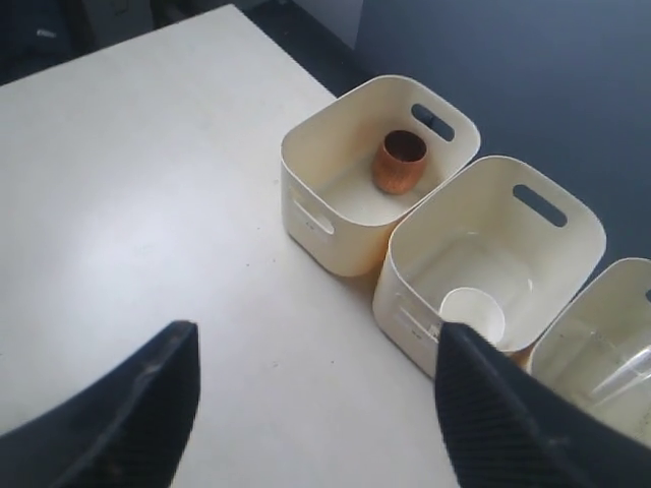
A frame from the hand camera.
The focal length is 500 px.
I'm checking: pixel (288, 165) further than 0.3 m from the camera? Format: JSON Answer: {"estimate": true}
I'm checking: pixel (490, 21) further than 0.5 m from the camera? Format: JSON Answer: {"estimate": true}
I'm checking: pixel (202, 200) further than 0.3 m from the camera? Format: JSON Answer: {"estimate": true}
